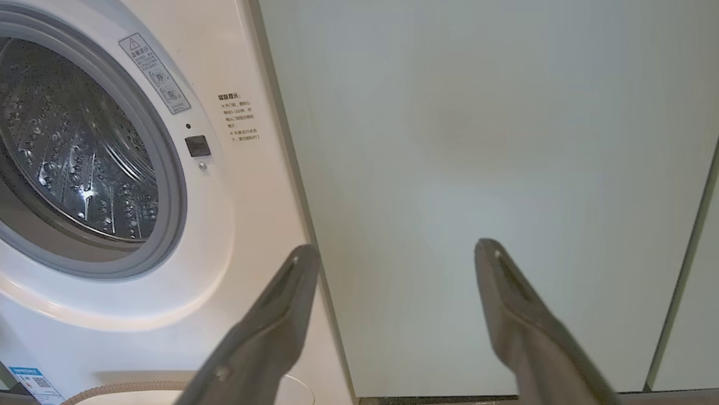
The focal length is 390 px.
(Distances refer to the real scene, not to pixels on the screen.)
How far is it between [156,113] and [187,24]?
11.3 cm

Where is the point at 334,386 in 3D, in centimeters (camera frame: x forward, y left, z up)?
(56.6, 3.6, -27.2)

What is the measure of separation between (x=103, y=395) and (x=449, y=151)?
62.1cm

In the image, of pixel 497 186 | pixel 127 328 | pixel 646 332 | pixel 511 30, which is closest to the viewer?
pixel 511 30

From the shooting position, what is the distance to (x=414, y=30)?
32.6 cm

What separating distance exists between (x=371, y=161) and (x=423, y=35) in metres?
0.127

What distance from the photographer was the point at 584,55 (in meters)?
0.314

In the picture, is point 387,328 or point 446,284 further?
point 387,328

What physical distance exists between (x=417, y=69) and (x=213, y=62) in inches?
7.37

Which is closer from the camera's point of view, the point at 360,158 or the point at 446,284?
the point at 360,158

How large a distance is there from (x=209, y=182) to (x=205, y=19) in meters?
0.175

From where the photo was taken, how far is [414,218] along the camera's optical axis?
0.412 m

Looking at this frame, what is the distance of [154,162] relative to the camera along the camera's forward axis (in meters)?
0.444

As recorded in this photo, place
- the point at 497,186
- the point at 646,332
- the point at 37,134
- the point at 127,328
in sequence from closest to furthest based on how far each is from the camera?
the point at 497,186, the point at 646,332, the point at 37,134, the point at 127,328

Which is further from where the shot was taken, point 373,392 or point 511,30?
point 373,392

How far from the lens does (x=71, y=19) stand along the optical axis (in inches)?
15.05

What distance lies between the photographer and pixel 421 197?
39.9 cm

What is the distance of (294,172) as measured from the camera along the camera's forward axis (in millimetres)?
414

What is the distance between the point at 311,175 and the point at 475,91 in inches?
7.22

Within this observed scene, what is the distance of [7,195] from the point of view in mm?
543

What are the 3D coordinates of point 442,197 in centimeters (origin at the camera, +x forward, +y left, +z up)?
(39.5, -8.7, 0.6)

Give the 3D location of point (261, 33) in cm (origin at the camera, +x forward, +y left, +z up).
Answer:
(34.8, 8.7, 15.0)

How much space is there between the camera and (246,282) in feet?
1.605
